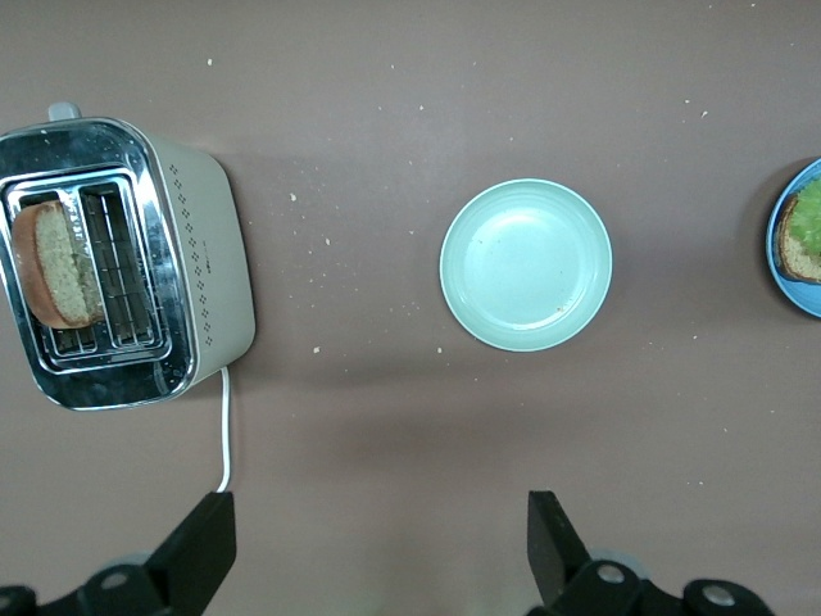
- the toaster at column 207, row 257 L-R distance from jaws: 19.0 centimetres to the left.
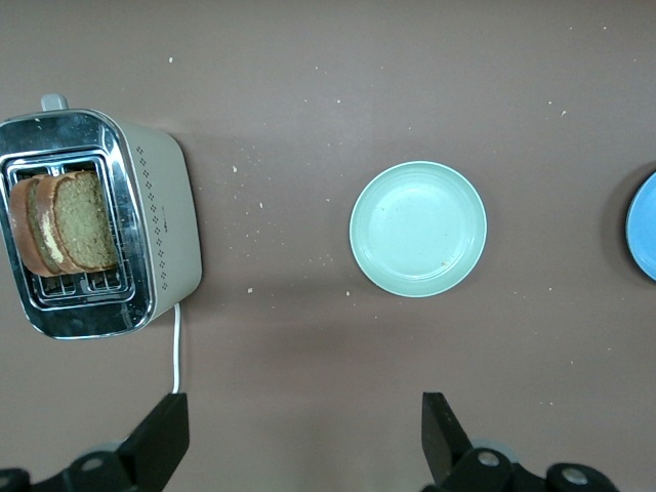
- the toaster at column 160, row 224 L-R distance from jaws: 19.1 centimetres to the left.
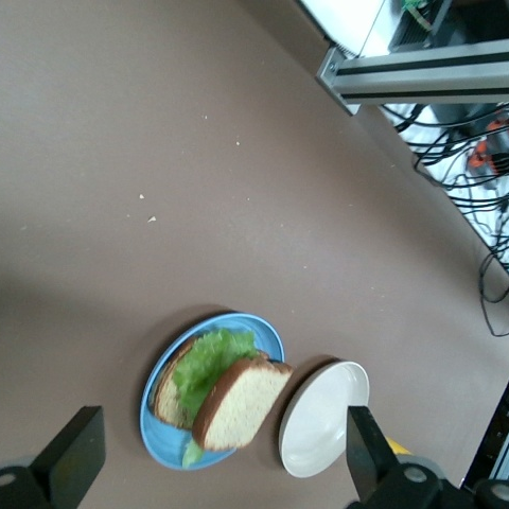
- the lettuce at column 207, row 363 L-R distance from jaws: 4.1 centimetres to the left.
